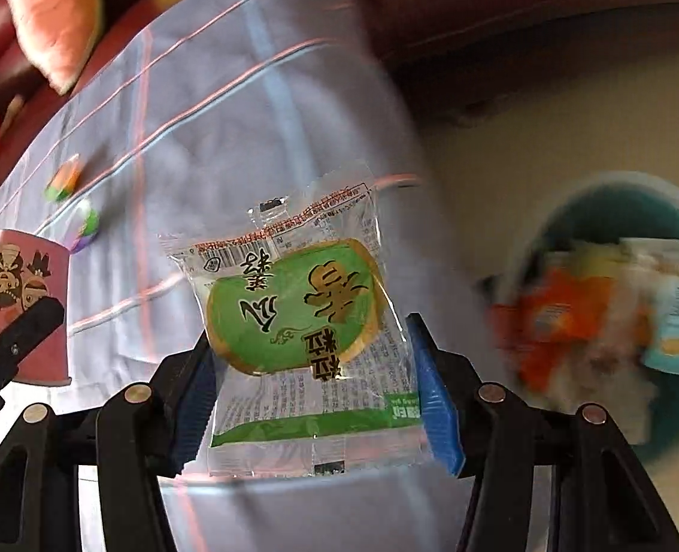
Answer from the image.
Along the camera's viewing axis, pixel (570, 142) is 62.6 centimetres out.
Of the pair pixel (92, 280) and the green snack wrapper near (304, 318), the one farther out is pixel (92, 280).
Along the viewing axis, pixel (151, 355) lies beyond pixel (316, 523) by 6.8 centimetres.
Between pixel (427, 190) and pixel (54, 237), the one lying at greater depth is pixel (54, 237).
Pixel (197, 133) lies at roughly 29.2 centimetres from the camera.
